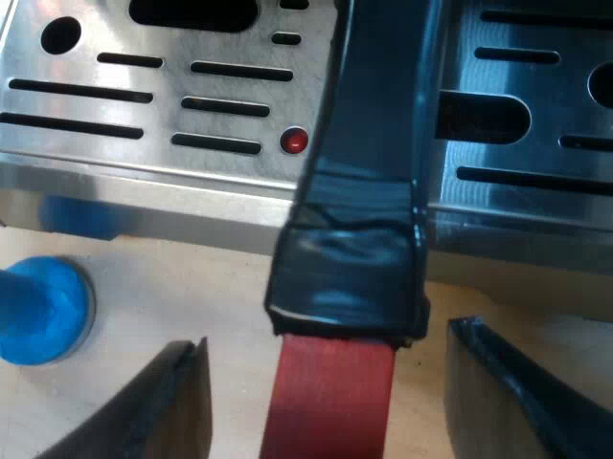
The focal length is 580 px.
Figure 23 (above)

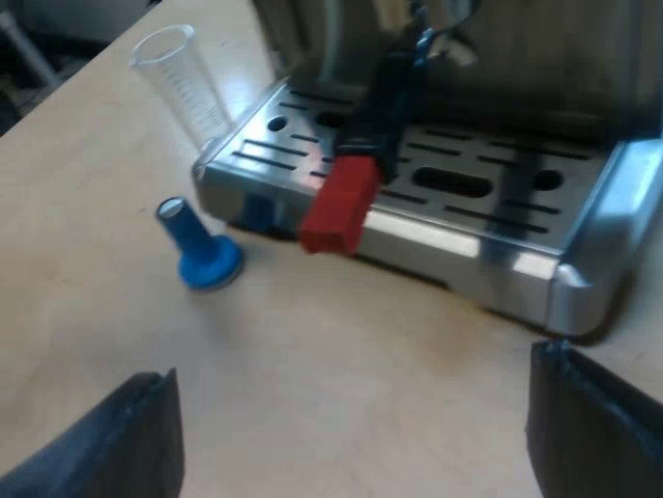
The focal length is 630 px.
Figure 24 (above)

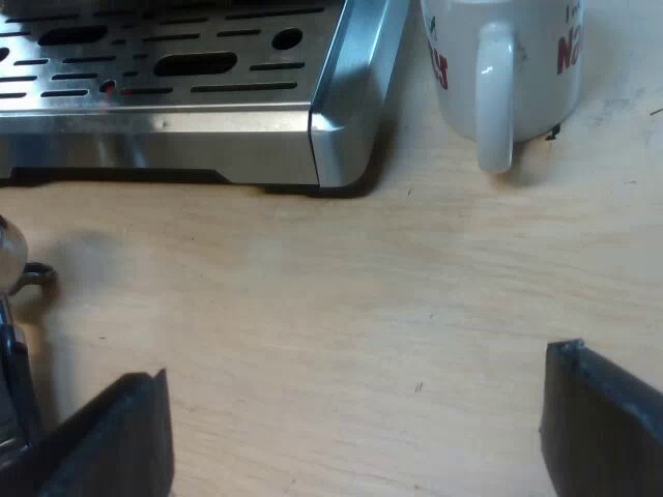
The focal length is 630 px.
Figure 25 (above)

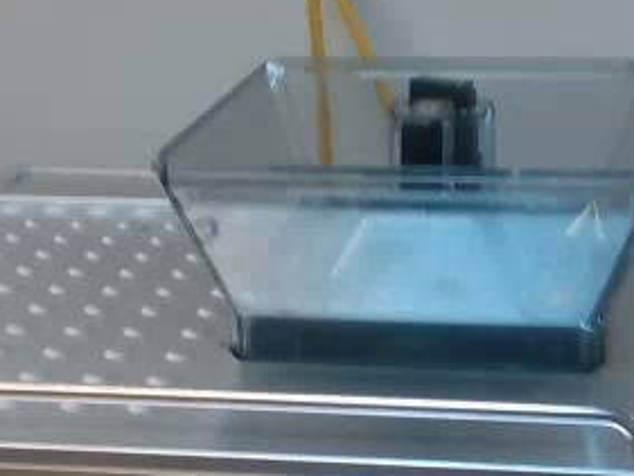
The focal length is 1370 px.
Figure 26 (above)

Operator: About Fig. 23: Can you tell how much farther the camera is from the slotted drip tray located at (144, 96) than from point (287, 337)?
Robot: 0.139 m
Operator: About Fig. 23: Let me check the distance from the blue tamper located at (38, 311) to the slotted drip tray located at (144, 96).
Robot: 0.104 m
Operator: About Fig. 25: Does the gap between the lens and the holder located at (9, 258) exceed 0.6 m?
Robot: no
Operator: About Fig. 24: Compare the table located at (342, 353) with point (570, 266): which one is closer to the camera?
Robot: point (570, 266)
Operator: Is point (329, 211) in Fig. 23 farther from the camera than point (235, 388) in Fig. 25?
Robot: no
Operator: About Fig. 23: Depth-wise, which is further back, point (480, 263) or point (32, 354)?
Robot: point (32, 354)
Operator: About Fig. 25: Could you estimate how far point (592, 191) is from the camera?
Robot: 0.331 m
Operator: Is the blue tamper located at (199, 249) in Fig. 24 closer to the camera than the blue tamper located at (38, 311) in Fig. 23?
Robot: no
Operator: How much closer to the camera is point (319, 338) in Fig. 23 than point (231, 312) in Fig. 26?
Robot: 0.319 m
